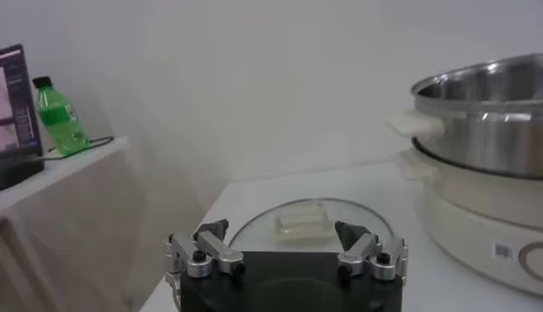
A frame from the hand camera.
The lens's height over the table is 12.5 inches.
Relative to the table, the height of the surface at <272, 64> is 11.2 inches.
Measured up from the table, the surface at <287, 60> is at 11.2 inches.
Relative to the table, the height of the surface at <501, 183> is 5.6 inches.
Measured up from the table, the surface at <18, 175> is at 8.8 inches.
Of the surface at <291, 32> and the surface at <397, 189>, the surface at <291, 32> is higher.
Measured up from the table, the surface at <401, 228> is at 0.0 inches.
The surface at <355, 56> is 10.3 inches above the table.
